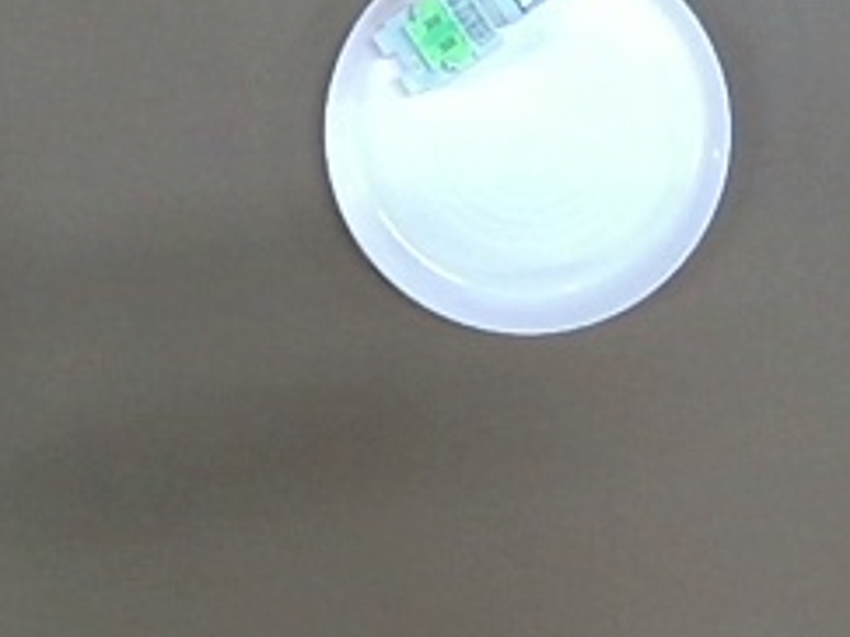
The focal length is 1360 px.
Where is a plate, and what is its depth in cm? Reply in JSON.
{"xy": [533, 194], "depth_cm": 63.3}
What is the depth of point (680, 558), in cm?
65.6
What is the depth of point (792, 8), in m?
0.62
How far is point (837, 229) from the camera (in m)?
0.63
